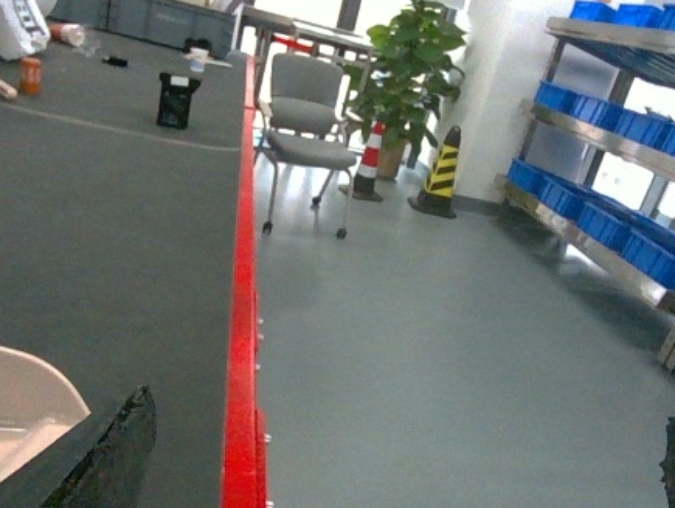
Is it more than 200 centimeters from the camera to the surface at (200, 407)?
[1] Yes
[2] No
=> 2
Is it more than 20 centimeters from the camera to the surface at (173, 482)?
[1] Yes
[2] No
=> 1
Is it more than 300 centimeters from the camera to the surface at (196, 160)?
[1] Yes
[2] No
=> 2
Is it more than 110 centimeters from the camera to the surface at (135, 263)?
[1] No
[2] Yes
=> 1
